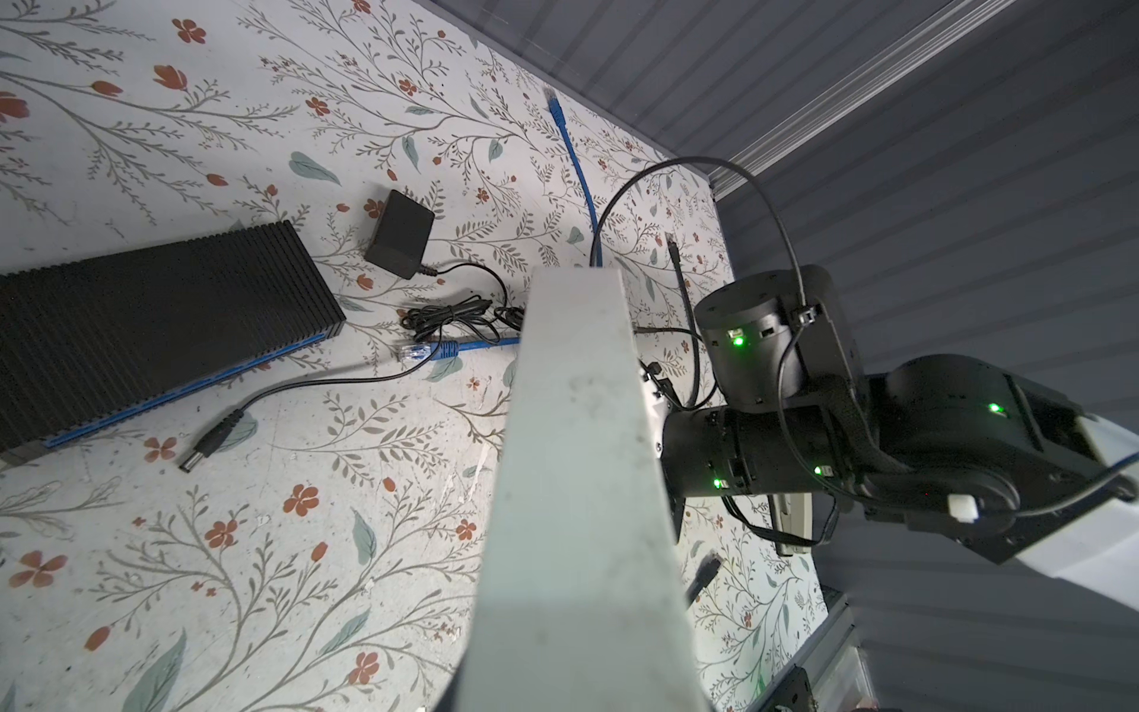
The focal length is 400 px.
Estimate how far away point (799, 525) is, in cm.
54.0
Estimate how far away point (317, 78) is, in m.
0.309
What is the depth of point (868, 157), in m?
0.640
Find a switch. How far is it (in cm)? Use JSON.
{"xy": [155, 321], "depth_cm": 19.2}
